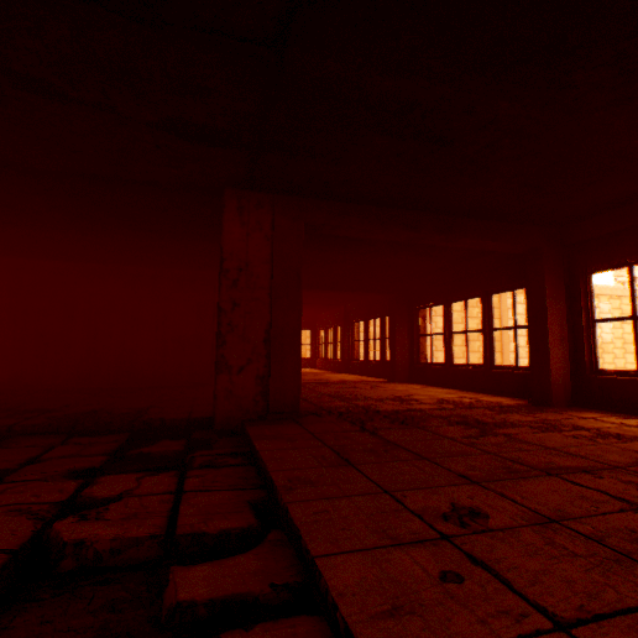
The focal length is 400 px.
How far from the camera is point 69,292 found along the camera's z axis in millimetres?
8609

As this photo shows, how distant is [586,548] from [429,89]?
287 centimetres

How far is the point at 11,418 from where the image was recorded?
4527 mm

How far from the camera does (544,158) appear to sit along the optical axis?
3.76 metres

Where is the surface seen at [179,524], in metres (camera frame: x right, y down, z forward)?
(-0.66, 0.98, 1.95)

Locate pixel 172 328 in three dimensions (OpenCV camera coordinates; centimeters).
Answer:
(-330, 19, 908)

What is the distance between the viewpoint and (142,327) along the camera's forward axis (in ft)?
29.3

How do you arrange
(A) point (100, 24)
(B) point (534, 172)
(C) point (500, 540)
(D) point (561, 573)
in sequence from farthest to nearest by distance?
(B) point (534, 172)
(A) point (100, 24)
(C) point (500, 540)
(D) point (561, 573)

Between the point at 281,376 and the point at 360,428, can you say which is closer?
the point at 360,428

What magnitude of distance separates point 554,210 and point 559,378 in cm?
241

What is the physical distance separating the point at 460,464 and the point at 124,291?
27.2 ft

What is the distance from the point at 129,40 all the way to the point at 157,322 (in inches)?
284

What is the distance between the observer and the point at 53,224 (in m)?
6.11

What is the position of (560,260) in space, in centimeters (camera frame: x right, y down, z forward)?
(370, -91, 588)

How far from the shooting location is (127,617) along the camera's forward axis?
1.39m

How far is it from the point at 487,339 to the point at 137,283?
756cm

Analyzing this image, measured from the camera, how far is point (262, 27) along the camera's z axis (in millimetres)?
2333

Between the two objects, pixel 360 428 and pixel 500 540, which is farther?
pixel 360 428

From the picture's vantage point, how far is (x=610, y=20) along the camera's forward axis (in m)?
2.16

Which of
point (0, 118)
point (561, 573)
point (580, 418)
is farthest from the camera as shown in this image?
point (580, 418)

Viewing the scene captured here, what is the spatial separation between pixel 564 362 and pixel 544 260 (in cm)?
155

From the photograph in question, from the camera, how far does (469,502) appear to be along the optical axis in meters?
1.97

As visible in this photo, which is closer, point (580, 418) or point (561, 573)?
point (561, 573)
